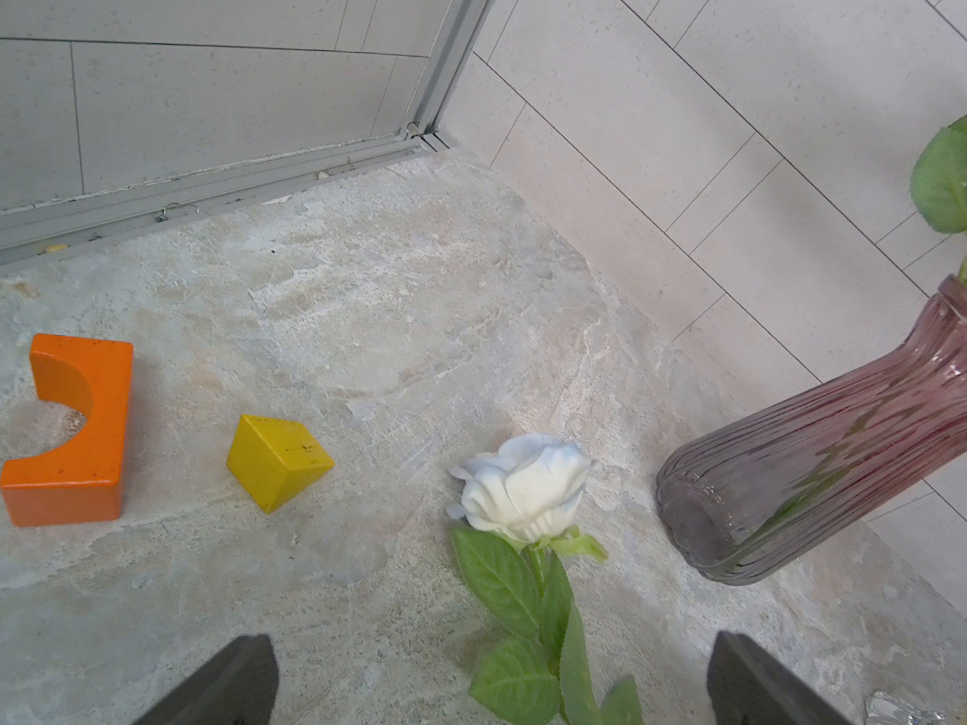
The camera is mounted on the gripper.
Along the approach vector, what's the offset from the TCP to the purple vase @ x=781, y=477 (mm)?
180
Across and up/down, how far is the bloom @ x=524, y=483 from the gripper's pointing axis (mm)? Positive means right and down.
+15, +68
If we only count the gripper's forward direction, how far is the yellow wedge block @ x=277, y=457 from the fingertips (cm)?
8.8
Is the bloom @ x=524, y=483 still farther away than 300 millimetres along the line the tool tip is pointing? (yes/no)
No.
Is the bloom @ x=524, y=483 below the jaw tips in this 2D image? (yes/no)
No.
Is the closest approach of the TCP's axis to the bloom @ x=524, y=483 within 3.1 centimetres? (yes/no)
No.
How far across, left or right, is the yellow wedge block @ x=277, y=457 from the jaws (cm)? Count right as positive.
-8.5
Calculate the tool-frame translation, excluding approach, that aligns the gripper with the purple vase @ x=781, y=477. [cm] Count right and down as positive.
+18.3, +10.0
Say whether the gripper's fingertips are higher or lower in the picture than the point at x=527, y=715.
Higher.
